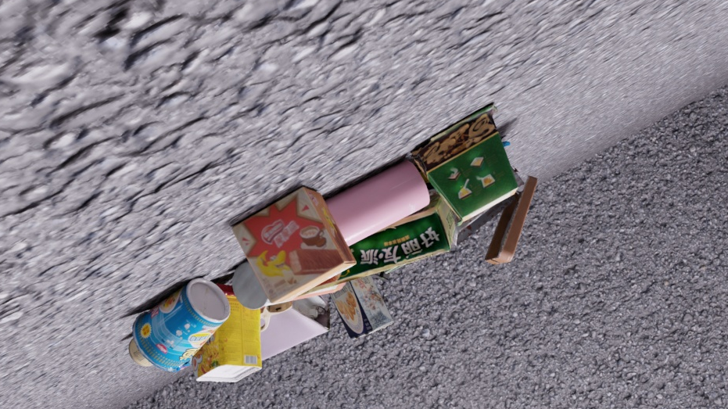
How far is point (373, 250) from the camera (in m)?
0.96
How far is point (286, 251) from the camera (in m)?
0.75
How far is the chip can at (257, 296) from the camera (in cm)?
111.5
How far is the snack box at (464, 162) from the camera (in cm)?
90.6
